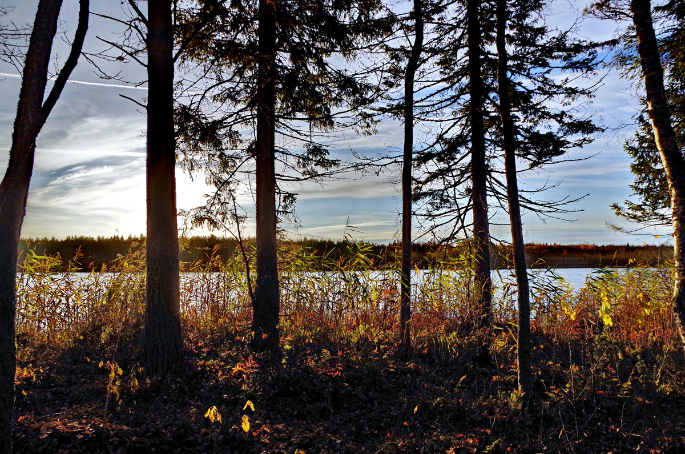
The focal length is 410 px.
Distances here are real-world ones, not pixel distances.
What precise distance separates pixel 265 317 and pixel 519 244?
421 cm

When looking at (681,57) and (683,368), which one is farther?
(681,57)

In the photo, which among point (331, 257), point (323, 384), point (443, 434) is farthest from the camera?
point (331, 257)

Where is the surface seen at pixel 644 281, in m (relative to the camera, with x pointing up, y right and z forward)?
(-1.22, 6.78, 9.16)

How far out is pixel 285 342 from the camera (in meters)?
7.27

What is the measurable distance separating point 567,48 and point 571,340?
6.49 m

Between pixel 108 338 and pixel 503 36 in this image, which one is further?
pixel 108 338

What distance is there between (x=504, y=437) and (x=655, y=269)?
712 centimetres

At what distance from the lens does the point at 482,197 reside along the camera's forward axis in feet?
30.7

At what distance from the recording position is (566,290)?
315 inches

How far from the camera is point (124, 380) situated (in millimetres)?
5633

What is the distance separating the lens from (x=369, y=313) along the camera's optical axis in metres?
7.85

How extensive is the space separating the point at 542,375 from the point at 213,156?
679cm

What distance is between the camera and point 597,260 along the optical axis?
10477 millimetres

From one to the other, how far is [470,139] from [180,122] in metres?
6.60

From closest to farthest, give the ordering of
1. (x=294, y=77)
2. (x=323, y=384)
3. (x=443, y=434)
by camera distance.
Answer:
(x=443, y=434), (x=323, y=384), (x=294, y=77)

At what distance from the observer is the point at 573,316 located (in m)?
5.74

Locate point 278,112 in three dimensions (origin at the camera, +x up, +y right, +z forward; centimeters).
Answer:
(223, -126, 797)

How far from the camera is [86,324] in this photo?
795cm

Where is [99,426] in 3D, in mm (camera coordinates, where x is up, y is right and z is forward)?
(-2033, -2471, 4145)

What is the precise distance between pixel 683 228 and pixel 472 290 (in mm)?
3606

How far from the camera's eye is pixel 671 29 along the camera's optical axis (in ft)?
29.2

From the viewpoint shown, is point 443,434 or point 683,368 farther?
point 683,368
